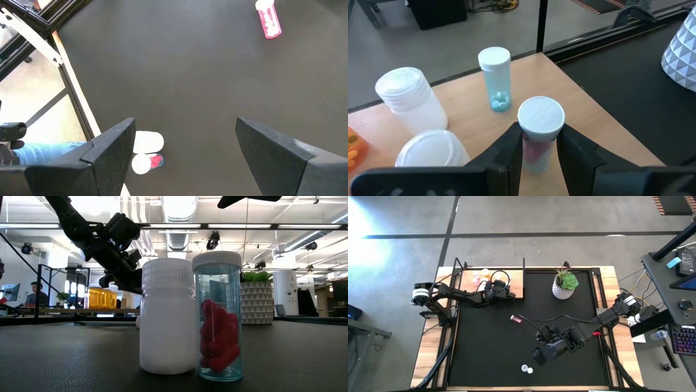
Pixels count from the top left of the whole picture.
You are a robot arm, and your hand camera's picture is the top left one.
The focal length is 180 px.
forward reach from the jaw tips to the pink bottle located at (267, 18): 20.8 cm
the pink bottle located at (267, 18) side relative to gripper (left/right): Right
